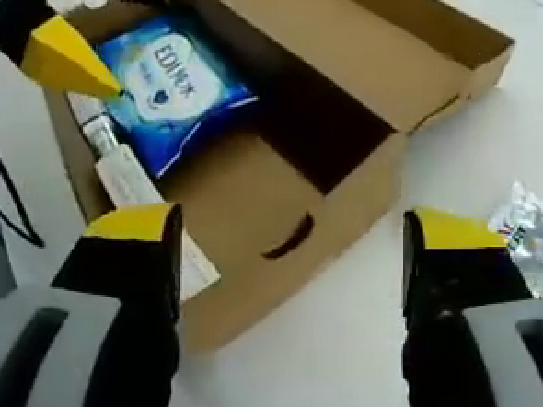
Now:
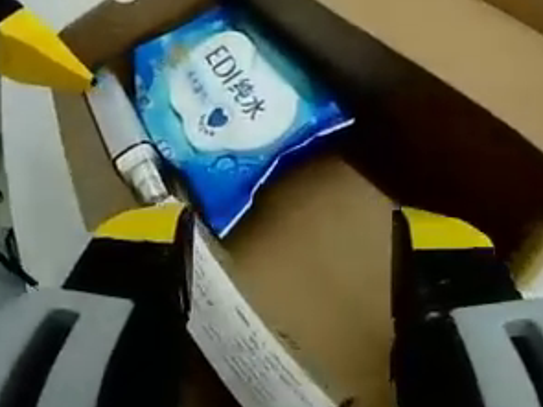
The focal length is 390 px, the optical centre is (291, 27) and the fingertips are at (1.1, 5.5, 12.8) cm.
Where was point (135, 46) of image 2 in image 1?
[100, 43]
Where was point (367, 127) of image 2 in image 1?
[268, 104]
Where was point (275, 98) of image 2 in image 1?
[203, 83]
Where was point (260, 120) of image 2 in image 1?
[192, 99]
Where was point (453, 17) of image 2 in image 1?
[348, 27]
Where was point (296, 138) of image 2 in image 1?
[213, 109]
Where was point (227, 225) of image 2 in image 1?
[161, 170]
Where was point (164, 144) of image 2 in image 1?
[120, 116]
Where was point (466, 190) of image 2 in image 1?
[333, 149]
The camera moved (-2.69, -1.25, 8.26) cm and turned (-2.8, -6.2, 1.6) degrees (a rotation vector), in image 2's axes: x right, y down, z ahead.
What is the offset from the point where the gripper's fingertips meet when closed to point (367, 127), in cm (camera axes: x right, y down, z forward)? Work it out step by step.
Same point in image 1: (268, 104)
Lens distortion: small
Corrected for the turn = (268, 104) rotated by (2.8, 6.2, -1.6) degrees = (312, 84)
Disparity in x = 312 - 367 = -55 px
Pixels from centre = 312 - 291 = 21 px
Depth = (focal length * move right - pixels from centre * move ahead) / disparity = (390 * (-2.69) - 21 * 8.26) / (-55) = (-1049.1 - 173.46) / (-55) = -1222.56 / (-55) = 22.2 cm
Right of the camera: about 4.5 cm
Down from the camera: about 5.9 cm
Offset = (right, down, depth) - fingertips = (4.5, 5.9, 22.2) - (1.1, 5.5, 12.8) = (3.4, 0.4, 9.4) cm
Is that point where the fingertips would close? no
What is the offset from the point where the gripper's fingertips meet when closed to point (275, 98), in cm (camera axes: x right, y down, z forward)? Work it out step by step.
Same point in image 1: (203, 83)
Lens distortion: small
Corrected for the turn = (203, 83) rotated by (2.8, 6.2, -1.6) degrees = (248, 65)
Disparity in y = 65 - 98 = -33 px
Pixels from centre = 65 - 27 = 38 px
Depth = (focal length * move down - pixels from centre * move ahead) / disparity = (390 * (-1.25) - 38 * 8.26) / (-33) = (-487.5 - 313.88) / (-33) = -801.38 / (-33) = 24.3 cm
Right of the camera = (x - centre x) * depth / focal length = (275 - 291) * 24.3 / 390 = -1.0 cm
Down from the camera = (y - centre y) * depth / focal length = (98 - 27) * 24.3 / 390 = 4.4 cm
Offset = (right, down, depth) - fingertips = (-1.0, 4.4, 24.3) - (1.1, 5.5, 12.8) = (-2.1, -1.1, 11.5) cm
Is that point where the fingertips would close? no
